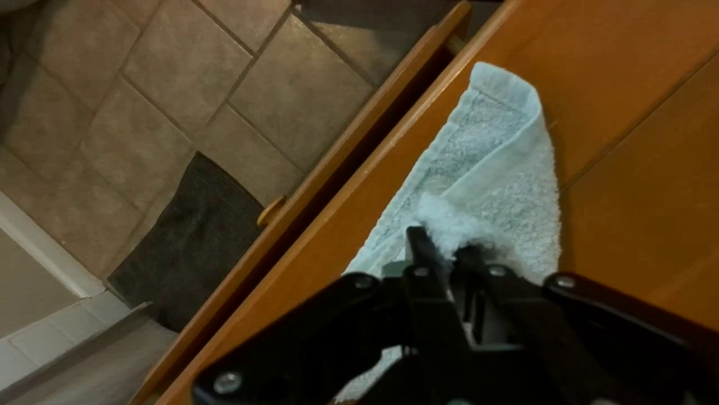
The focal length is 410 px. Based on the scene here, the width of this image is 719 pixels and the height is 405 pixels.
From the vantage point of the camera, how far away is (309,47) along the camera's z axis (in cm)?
110.4

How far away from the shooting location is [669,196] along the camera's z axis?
20.3cm

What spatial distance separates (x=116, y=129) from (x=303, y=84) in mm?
633

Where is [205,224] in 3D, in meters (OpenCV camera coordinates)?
(-0.488, 0.058, 1.281)

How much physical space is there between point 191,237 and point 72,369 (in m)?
0.455

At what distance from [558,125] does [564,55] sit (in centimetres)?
3.3

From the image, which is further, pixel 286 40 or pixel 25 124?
pixel 25 124

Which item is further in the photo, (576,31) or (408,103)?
(408,103)

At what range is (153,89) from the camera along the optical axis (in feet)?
4.039

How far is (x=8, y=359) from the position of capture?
105.8cm

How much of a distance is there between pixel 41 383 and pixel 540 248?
50.31 inches

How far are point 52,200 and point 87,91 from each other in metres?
0.409

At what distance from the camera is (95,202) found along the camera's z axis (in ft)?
4.468

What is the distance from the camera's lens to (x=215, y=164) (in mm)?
1232

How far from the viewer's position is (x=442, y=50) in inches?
13.11

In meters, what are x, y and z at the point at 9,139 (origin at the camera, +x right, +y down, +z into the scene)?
(-1.189, -0.222, 1.390)

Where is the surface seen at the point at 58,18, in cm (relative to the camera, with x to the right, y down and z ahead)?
(-92.3, -56.6, 125.2)

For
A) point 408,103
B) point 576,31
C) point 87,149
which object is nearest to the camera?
point 576,31

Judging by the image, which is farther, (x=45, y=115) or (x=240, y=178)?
(x=45, y=115)

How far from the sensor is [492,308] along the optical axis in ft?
0.367

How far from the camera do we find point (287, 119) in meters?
1.157

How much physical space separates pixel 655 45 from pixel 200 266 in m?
1.327

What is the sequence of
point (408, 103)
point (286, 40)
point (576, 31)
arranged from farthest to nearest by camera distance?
point (286, 40), point (408, 103), point (576, 31)
